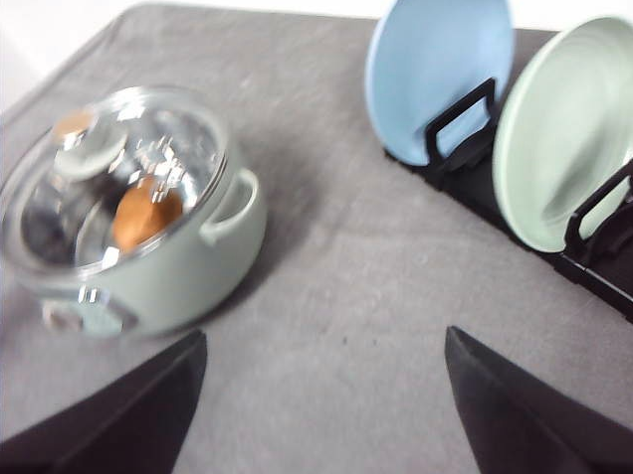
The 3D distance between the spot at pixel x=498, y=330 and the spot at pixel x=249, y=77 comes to 55 cm.
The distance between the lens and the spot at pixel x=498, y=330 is 41 cm.
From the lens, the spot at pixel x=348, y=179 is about 56 cm away.
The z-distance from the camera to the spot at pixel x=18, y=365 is 51 cm.
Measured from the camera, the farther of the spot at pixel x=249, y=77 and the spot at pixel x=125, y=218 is the spot at pixel x=249, y=77.
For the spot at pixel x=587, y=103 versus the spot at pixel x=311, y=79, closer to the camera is the spot at pixel x=587, y=103.
